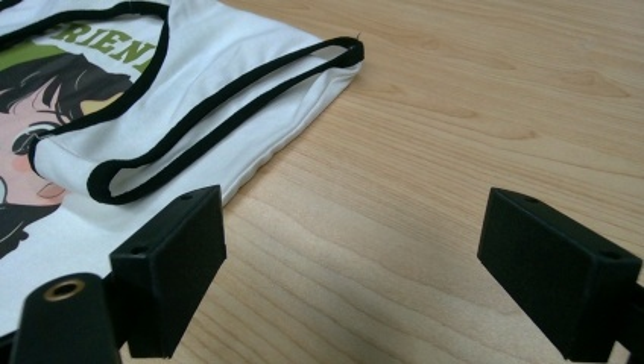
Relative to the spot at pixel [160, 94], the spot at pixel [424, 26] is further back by 5 centimeters.
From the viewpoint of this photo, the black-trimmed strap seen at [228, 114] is 19 centimeters away.
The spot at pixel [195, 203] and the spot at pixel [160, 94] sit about 15 centimeters from each other.
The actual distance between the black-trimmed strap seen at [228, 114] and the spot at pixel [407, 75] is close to 12 centimeters.
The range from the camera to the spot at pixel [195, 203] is 8 centimeters.
